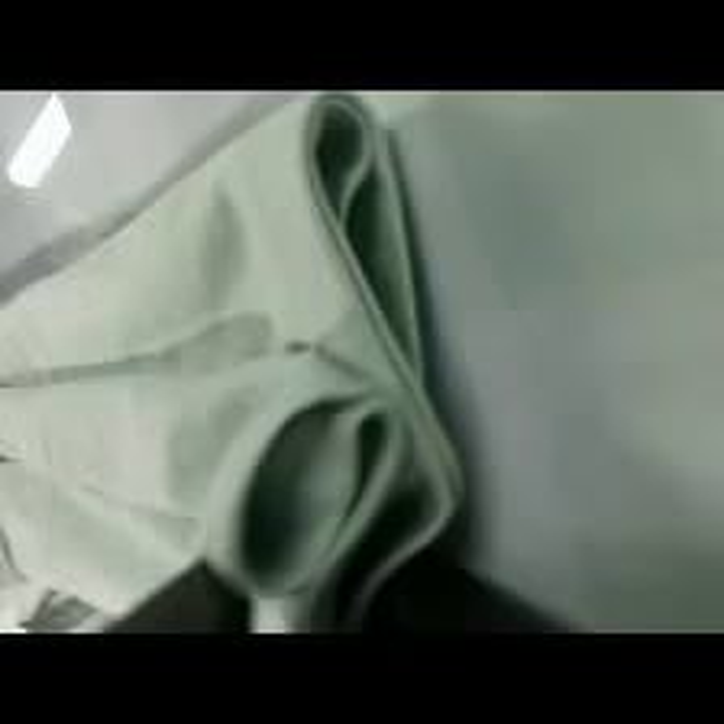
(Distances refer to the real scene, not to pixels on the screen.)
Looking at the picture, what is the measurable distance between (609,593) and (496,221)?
0.068 metres

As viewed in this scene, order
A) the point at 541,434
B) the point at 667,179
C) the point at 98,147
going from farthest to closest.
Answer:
the point at 98,147 → the point at 541,434 → the point at 667,179

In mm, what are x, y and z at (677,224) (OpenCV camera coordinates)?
(47, -23, 97)

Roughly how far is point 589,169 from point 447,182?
0.98 inches

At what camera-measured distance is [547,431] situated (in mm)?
127

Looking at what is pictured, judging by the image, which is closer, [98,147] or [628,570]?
[628,570]

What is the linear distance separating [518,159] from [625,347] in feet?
0.105

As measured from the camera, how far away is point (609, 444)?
119 millimetres

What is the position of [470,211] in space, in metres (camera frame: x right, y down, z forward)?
(0.025, -0.031, 0.120)

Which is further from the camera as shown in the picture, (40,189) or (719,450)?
(40,189)

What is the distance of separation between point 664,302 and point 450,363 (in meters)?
0.039

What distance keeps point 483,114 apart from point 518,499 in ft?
0.224

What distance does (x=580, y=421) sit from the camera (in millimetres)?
121

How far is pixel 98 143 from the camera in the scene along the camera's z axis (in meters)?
0.200

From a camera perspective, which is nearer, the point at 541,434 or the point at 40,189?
the point at 541,434

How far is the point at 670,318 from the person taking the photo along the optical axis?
10.3 cm

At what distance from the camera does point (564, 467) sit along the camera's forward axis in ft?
0.417

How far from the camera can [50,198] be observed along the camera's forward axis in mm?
237

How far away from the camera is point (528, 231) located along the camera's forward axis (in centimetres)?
11.3

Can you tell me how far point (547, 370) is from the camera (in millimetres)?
121

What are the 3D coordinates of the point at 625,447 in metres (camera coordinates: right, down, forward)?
(0.049, 0.007, 0.117)

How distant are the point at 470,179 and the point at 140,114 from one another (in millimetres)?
96

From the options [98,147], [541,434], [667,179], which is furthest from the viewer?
[98,147]
